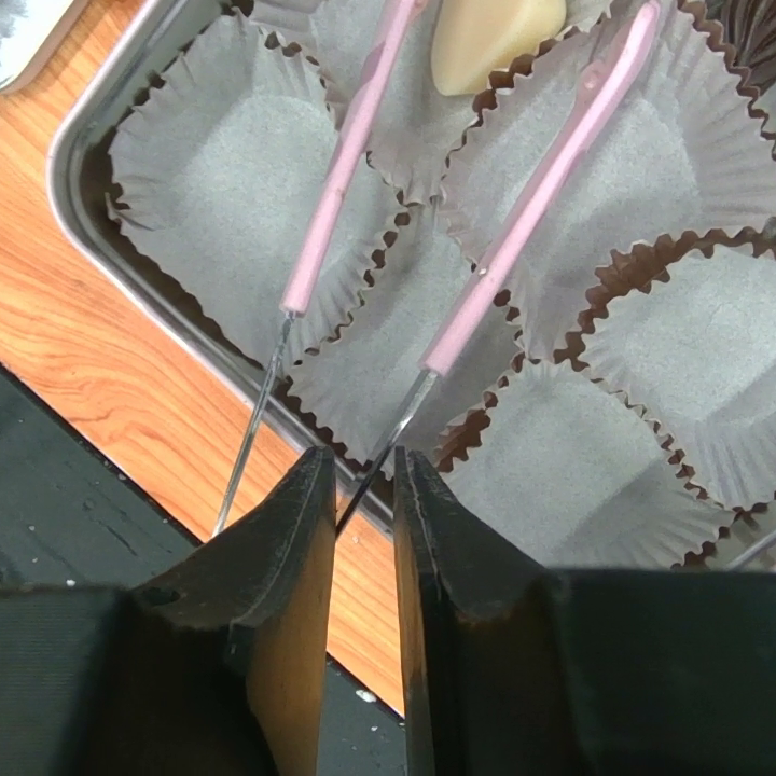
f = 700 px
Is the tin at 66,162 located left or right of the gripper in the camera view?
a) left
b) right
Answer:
a)
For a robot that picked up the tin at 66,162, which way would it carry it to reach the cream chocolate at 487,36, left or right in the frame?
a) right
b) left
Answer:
a)
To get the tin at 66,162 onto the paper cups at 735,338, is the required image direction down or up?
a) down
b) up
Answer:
a)
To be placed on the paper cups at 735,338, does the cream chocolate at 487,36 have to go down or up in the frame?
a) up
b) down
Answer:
b)
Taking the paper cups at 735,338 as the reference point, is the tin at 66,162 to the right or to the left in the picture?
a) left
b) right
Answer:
a)
